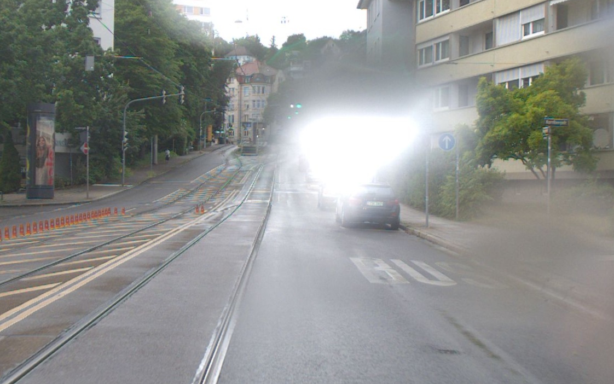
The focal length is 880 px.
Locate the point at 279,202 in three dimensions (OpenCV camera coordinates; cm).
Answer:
(-133, 49, 4255)

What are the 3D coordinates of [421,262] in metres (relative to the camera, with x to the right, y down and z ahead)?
(2.07, 1.22, 16.16)

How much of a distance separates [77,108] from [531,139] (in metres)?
28.9

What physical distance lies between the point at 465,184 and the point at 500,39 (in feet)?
58.8

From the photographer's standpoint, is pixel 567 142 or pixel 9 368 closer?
pixel 9 368

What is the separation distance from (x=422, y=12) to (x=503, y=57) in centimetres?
1097

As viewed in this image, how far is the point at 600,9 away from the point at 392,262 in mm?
30675

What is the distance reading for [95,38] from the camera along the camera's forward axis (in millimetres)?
55599

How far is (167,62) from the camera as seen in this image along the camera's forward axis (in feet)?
248

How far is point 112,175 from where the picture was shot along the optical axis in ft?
213

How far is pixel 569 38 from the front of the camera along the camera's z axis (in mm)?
41686

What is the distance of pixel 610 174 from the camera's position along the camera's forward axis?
39942 mm

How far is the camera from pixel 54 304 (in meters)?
10.3

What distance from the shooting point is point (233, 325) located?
8921 millimetres

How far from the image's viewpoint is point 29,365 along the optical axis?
702 centimetres

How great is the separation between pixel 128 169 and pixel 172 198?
987 inches

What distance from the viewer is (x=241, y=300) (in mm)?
10822

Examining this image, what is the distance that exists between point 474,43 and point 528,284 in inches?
1579

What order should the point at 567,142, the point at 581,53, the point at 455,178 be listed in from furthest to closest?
the point at 581,53, the point at 567,142, the point at 455,178

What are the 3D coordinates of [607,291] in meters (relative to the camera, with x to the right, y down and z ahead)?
(3.83, 1.20, 11.47)

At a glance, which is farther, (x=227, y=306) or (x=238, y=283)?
(x=238, y=283)

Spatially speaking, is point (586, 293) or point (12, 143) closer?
point (586, 293)

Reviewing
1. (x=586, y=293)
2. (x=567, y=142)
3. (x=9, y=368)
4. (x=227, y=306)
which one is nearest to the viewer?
(x=9, y=368)
